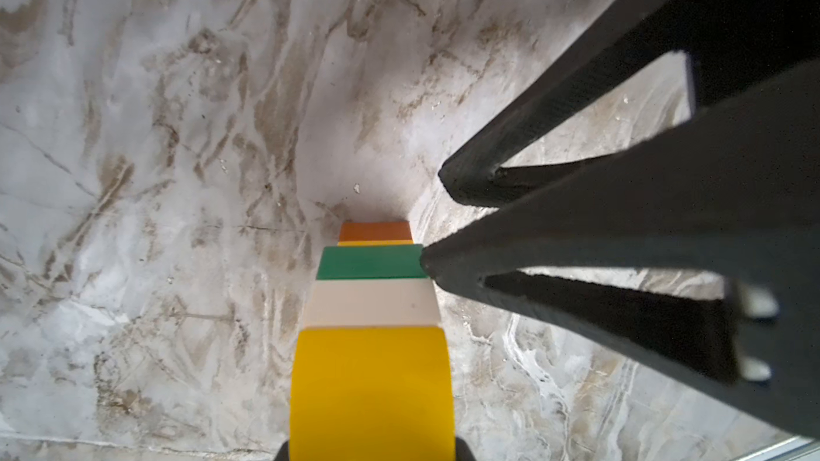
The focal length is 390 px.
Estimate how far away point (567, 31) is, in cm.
15.2
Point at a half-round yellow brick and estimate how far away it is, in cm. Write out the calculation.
Location: (370, 387)
Edges: (289, 450), (455, 450)
Span in pixels = 455 - 289 = 166 px
Real span ≈ 3.3 cm
Depth = focal length · real span / span in pixels = 390 · 3.3 / 166 = 7.8 cm
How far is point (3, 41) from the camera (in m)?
0.15
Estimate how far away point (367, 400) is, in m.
0.08
